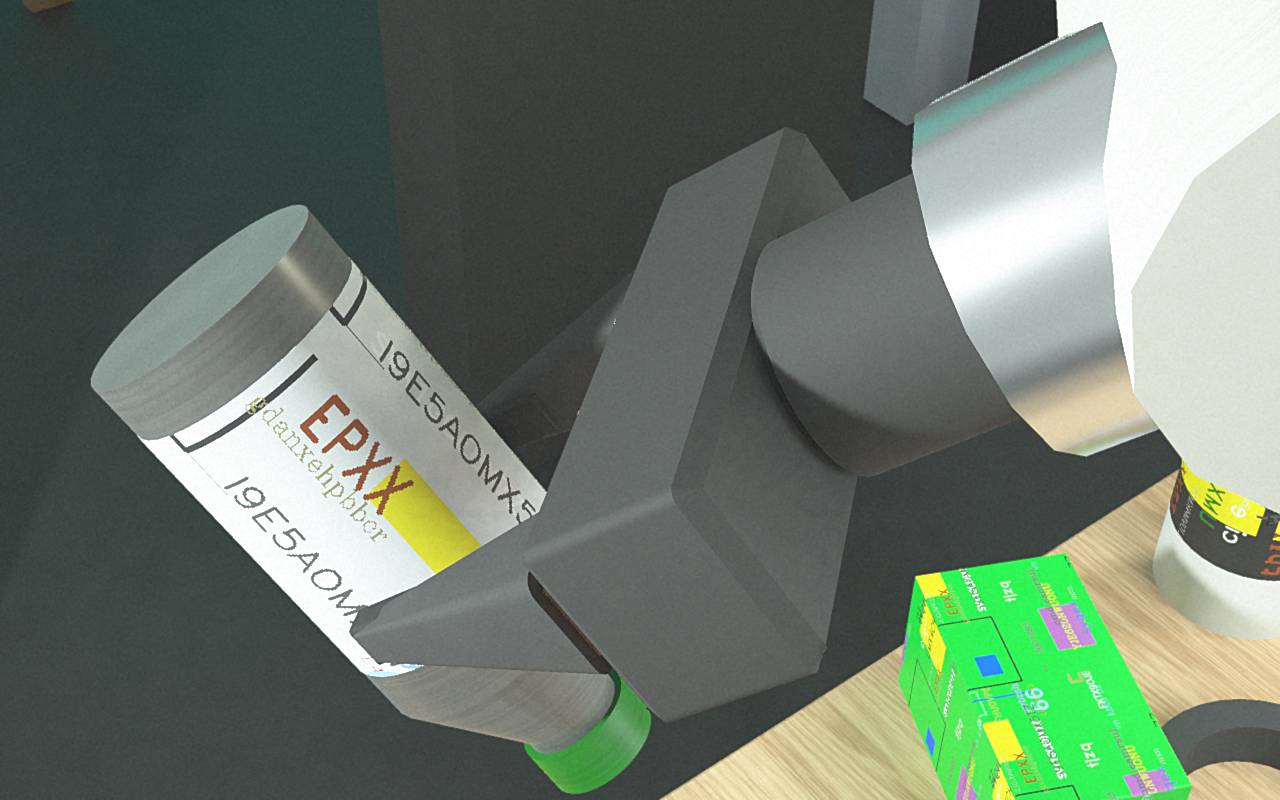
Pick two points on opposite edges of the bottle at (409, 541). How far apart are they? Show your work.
True size ≈ 15.9 cm
Endpoints: (180, 275), (612, 778)
Size in pixels = sqrt((612 - 180)^2 + (778 - 275)^2) = 663 px
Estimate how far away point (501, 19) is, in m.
1.796
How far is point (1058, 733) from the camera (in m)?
0.704
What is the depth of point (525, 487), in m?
0.418
